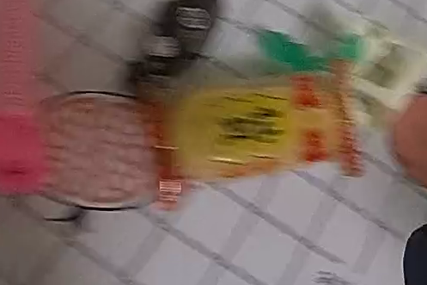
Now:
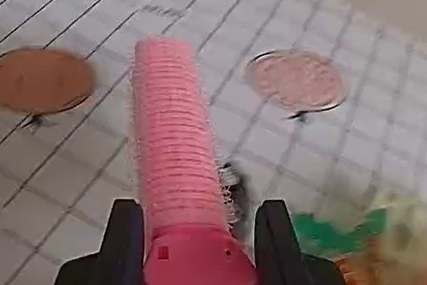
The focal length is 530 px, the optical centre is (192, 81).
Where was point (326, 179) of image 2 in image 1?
[310, 9]
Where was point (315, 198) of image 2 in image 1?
[294, 23]
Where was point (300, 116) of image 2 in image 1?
out of view
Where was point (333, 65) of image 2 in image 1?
out of view
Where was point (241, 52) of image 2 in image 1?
out of view
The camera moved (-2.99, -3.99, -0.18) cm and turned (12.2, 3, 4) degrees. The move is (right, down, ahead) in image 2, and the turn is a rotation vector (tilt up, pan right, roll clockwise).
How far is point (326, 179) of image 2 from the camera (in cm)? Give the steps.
Match in image 1: (310, 9)
Lens distortion: too large to triangulate
Estimated depth ≈ 31.4 cm
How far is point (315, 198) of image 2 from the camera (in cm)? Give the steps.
Match in image 1: (294, 23)
Lens distortion: too large to triangulate
Estimated depth ≈ 30.2 cm
